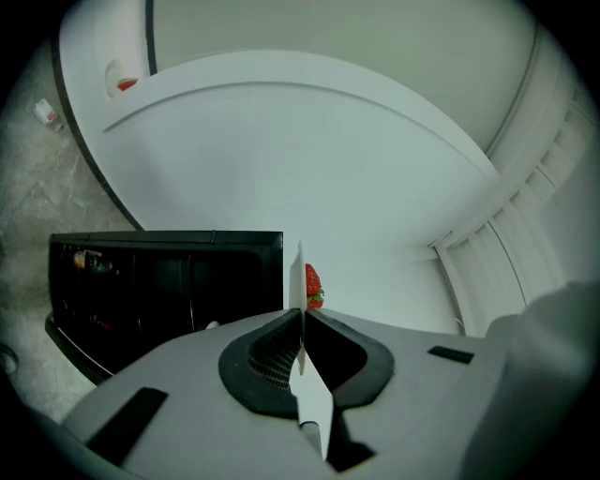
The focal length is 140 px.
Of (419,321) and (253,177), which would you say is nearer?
(253,177)

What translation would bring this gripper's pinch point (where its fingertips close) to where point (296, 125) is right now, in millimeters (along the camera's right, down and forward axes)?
(-23, -427, 280)

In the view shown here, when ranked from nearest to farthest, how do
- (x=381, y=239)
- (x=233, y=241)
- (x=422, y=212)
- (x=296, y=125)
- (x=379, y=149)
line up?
(x=233, y=241) → (x=296, y=125) → (x=379, y=149) → (x=422, y=212) → (x=381, y=239)

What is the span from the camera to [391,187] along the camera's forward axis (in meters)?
0.63

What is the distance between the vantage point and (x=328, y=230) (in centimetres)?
87.2

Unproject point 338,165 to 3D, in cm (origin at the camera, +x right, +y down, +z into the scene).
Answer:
(15.3, -30.1, 52.8)

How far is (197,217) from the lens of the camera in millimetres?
640

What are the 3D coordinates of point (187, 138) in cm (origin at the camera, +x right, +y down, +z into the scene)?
(-39.1, -34.7, 34.5)

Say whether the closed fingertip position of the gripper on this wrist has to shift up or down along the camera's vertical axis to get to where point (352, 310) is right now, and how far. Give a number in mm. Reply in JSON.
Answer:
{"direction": "down", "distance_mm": 452}

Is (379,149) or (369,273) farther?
(369,273)

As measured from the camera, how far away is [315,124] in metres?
0.39

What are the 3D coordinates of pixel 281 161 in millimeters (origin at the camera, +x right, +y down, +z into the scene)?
(-74, -294, 494)

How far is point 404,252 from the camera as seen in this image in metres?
1.18

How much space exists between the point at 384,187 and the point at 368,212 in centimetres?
18.2

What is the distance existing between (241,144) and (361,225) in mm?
780

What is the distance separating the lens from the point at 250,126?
37.1 cm

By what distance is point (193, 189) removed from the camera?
0.51m

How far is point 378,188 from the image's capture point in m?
0.64

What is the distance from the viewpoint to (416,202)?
72.6 centimetres

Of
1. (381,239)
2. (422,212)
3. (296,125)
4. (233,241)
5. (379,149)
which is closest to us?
(233,241)

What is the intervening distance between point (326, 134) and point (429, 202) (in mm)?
825

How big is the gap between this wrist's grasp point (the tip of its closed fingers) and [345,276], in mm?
994

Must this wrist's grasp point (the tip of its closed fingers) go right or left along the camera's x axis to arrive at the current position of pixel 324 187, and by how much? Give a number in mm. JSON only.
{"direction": "right", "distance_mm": 98}

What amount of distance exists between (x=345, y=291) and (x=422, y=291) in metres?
0.81

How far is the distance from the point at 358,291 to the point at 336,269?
0.24 metres

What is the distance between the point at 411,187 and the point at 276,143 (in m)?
0.71

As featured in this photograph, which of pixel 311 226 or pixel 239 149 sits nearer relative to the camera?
pixel 239 149
